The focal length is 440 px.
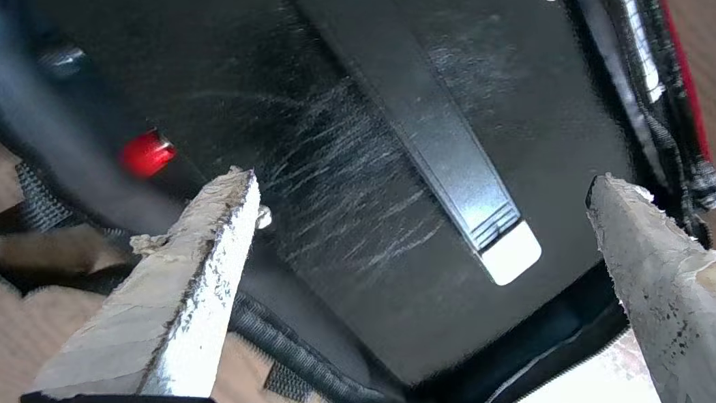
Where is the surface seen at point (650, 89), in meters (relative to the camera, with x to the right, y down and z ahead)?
(0.131, -0.050, 0.187)

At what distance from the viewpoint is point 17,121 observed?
14.9cm

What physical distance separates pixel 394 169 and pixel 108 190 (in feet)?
0.358

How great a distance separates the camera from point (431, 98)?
180mm

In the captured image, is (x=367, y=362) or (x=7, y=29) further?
(x=367, y=362)

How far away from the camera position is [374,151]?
182 mm

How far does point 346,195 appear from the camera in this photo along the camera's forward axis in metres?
0.186

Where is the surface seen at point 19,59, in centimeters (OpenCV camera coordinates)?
(-10.9, -4.6, 14.8)

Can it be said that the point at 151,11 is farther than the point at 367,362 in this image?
No

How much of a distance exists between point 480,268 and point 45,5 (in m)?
0.197

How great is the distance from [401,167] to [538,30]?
82mm

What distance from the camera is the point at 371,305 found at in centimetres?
20.6

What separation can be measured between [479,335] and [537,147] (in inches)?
3.96

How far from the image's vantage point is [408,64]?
174mm

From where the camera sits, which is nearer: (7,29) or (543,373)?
(7,29)

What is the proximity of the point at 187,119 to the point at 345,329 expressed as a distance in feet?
0.376

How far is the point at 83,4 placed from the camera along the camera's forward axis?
14.8 centimetres

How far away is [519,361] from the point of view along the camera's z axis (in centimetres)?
22.5

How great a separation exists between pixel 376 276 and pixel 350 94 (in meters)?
0.083

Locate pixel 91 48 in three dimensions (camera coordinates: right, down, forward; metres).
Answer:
(-0.090, -0.051, 0.153)

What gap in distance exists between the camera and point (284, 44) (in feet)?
0.533
